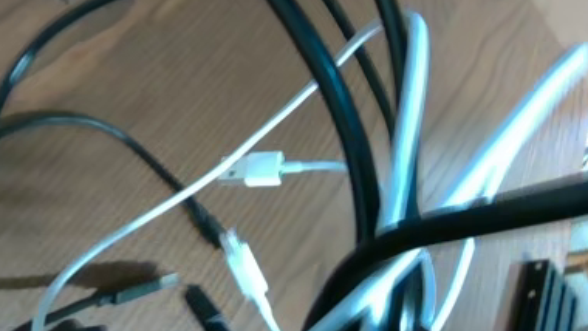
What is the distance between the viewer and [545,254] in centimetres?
54.0

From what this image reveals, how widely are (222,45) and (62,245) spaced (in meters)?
0.164

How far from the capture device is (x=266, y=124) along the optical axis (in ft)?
1.083

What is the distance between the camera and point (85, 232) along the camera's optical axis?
0.237 meters

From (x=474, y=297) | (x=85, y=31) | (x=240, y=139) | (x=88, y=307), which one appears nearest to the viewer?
(x=88, y=307)

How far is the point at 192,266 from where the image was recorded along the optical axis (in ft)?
0.891

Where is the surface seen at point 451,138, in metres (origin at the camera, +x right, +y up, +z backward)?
(0.142, 0.025, -0.480)

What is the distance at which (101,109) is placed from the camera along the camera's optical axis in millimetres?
259

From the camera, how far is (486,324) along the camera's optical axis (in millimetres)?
441

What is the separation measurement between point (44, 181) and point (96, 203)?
1.08 inches

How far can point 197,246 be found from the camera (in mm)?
276

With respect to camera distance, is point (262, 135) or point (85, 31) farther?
point (262, 135)

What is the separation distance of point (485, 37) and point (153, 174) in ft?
1.455

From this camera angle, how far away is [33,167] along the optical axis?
0.750 ft

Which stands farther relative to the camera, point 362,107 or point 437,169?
point 437,169

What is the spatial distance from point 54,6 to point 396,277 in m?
0.249

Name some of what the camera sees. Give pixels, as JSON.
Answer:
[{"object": "white cord", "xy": [260, 172]}]

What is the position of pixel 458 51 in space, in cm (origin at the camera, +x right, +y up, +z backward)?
(16.6, 11.6, -53.3)
